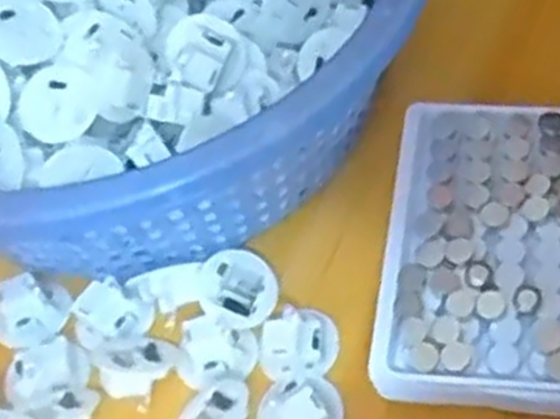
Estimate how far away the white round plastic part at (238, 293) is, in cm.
39.5
